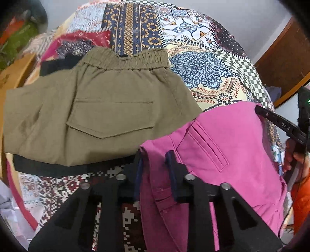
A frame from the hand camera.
| the dark garment at x=58, y=169 camera range | 121 millimetres |
| the patchwork bedspread at x=203, y=73 vs pixel x=238, y=136 nearer | pixel x=238, y=136 |
| sensor-to-pink pants at x=222, y=151 distance | 113 millimetres |
| pixel x=109, y=126 camera distance | 136 millimetres |
